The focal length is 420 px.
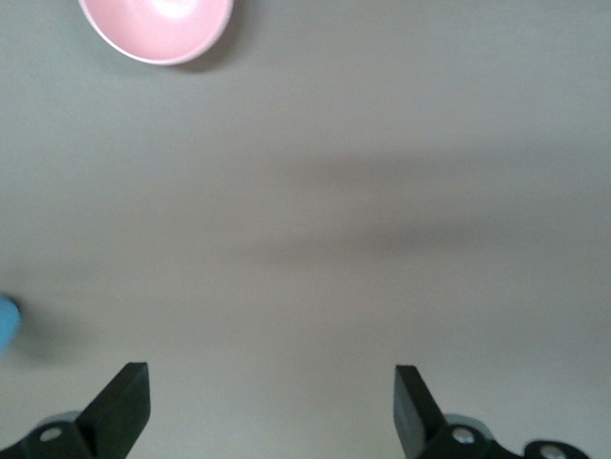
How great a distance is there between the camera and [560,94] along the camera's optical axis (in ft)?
1.54

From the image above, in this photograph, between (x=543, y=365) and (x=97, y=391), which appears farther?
(x=543, y=365)

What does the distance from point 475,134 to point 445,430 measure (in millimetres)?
432

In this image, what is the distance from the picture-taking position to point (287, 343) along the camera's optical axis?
549mm

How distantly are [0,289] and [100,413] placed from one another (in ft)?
1.62

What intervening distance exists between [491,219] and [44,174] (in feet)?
1.72

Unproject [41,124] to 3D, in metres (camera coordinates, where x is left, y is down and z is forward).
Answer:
(0.284, -0.113, 0.442)

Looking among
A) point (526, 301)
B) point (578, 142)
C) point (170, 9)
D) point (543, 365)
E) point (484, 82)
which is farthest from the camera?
point (543, 365)

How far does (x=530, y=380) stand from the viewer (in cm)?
59.7

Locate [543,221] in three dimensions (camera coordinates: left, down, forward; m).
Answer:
(-0.297, -0.010, 0.518)

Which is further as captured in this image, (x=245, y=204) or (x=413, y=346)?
(x=413, y=346)

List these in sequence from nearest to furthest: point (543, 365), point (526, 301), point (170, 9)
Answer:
point (170, 9), point (526, 301), point (543, 365)

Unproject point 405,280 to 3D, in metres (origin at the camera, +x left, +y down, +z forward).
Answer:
(-0.127, 0.065, 0.531)

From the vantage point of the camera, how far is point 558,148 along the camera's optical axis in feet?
1.60

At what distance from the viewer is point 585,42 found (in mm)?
452

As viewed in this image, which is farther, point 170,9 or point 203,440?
point 203,440

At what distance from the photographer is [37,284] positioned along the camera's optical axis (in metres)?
0.50

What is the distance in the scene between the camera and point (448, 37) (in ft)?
1.45

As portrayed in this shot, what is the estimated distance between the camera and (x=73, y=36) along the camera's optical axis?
1.368ft

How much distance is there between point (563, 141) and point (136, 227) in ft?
1.68

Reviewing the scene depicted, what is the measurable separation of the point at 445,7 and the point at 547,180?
0.780 feet

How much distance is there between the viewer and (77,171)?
1.511ft

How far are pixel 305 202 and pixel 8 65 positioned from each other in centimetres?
34.2
